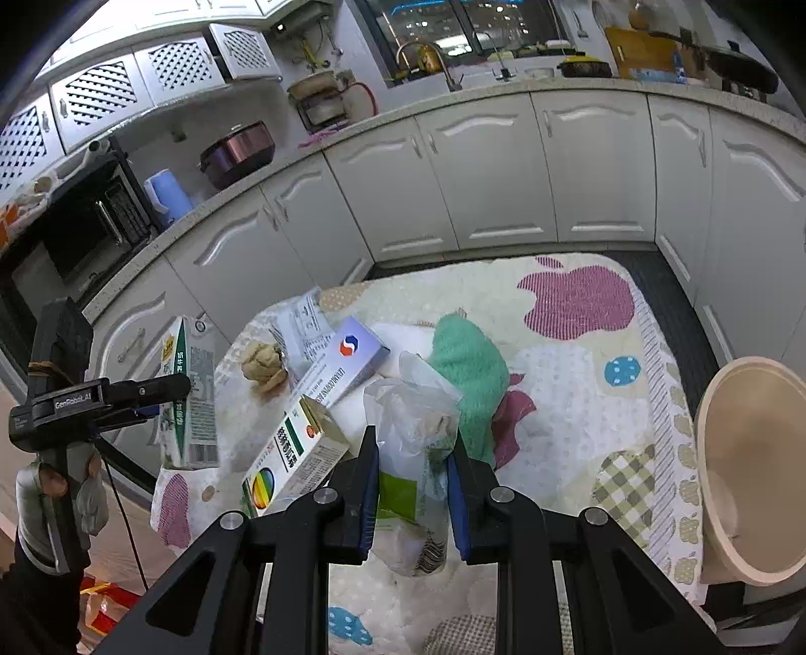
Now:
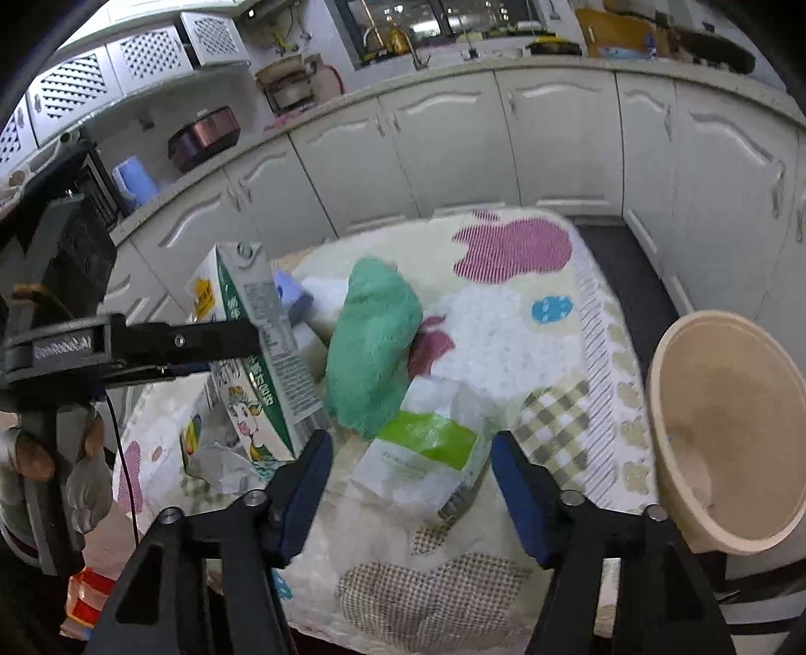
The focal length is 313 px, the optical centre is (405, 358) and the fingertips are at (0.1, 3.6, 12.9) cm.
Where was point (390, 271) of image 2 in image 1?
[480, 334]
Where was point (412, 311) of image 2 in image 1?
[502, 375]
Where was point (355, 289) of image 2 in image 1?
[446, 351]
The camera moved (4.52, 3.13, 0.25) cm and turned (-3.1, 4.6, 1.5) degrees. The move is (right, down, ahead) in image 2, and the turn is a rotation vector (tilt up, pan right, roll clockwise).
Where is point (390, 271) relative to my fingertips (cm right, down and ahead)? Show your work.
In image 1: (480, 334)
Lens distortion: small
Corrected for the turn = (480, 334) rotated by (3.1, -4.6, -1.5) degrees = (453, 316)
Parallax in x = 453 - 390 = 63 px
Pixels from centre = 453 - 405 = 48 px
Depth = (focal length * move right - pixels from centre * move ahead) / parallax = (313 * 4.52 - 48 * 0.25) / 63 = (1414.76 - 12) / 63 = 1402.76 / 63 = 22.3 cm
Right of the camera = (x - centre x) * depth / focal length = (390 - 405) * 22.3 / 313 = -1.1 cm
Down from the camera = (y - centre y) * depth / focal length = (271 - 358) * 22.3 / 313 = -6.2 cm
From the fingertips = (right, down, depth) - fingertips = (-1.1, -6.2, 22.3) - (0.1, 3.6, 12.9) = (-1.2, -9.8, 9.4) cm
Between the fingers? no
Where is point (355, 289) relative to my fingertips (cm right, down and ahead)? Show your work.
In image 1: (446, 351)
Lens distortion: small
Corrected for the turn = (446, 351) rotated by (3.1, -4.6, -1.5) degrees = (420, 333)
Parallax in x = 420 - 355 = 65 px
Pixels from centre = 420 - 405 = 15 px
Depth = (focal length * move right - pixels from centre * move ahead) / parallax = (313 * 4.52 - 15 * 0.25) / 65 = (1414.76 - 3.75) / 65 = 1411.01 / 65 = 21.7 cm
Right of the camera = (x - centre x) * depth / focal length = (355 - 405) * 21.7 / 313 = -3.5 cm
Down from the camera = (y - centre y) * depth / focal length = (289 - 358) * 21.7 / 313 = -4.8 cm
From the fingertips = (right, down, depth) - fingertips = (-3.5, -4.8, 21.7) - (0.1, 3.6, 12.9) = (-3.6, -8.4, 8.8) cm
Between the fingers? no
